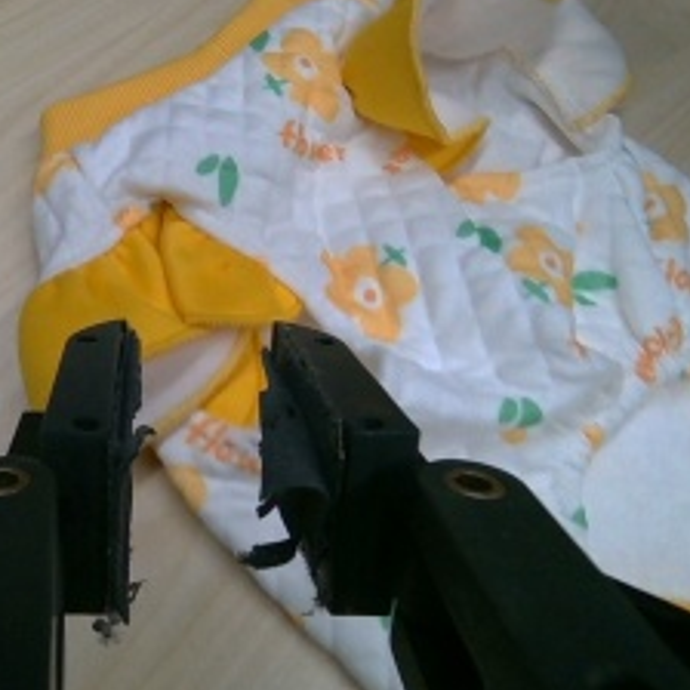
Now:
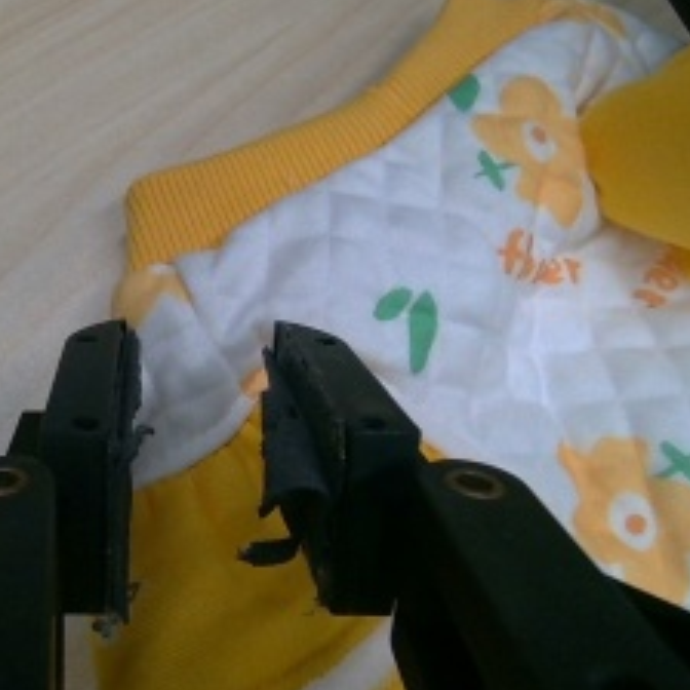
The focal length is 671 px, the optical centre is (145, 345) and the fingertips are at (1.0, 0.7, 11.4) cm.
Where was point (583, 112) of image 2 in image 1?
[340, 49]
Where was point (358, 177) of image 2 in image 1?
[190, 94]
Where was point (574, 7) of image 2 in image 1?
out of view
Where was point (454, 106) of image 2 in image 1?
[252, 49]
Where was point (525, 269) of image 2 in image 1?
[299, 146]
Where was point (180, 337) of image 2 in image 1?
[73, 193]
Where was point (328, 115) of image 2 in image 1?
[174, 62]
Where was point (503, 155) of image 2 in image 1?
[281, 75]
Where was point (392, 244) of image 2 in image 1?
[209, 130]
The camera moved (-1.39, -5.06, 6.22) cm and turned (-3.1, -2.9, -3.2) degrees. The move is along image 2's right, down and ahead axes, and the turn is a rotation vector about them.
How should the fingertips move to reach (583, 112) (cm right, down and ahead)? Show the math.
Same point in image 1: (340, 49)
Lens distortion: small
Without the rotation = (340, 49) rotated by (3.1, 2.9, 3.2) degrees = (401, 12)
Disparity in x = 401 - 583 = -182 px
Pixels from centre = 401 - 145 = 256 px
Depth = (focal length * move right - pixels from centre * move ahead) / disparity = (671 * (-1.39) - 256 * 6.22) / (-182) = (-932.69 - 1592.32) / (-182) = -2525.01 / (-182) = 13.9 cm
Right of the camera = (x - centre x) * depth / focal length = (583 - 145) * 13.9 / 671 = 9.1 cm
Down from the camera = (y - centre y) * depth / focal length = (112 - 345) * 13.9 / 671 = -4.8 cm
From the fingertips = (right, down, depth) - fingertips = (9.1, -4.8, 13.9) - (1.0, 0.7, 11.4) = (8.1, -5.5, 2.5) cm
Between the fingers? no
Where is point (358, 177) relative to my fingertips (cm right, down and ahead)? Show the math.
Same point in image 1: (190, 94)
Lens distortion: small
Without the rotation = (190, 94) rotated by (3.1, 2.9, 3.2) degrees = (241, 54)
Disparity in y = 54 - 177 = -123 px
Pixels from centre = 54 - 345 = -291 px
Depth = (focal length * move down - pixels from centre * move ahead) / disparity = (671 * (-5.06) - (-291) * 6.22) / (-123) = (-3395.26 - (-1810.02)) / (-123) = -1585.24 / (-123) = 12.9 cm
Right of the camera = (x - centre x) * depth / focal length = (358 - 145) * 12.9 / 671 = 4.1 cm
Down from the camera = (y - centre y) * depth / focal length = (177 - 345) * 12.9 / 671 = -3.2 cm
From the fingertips = (right, down, depth) - fingertips = (4.1, -3.2, 12.9) - (1.0, 0.7, 11.4) = (3.1, -3.9, 1.5) cm
Between the fingers? no
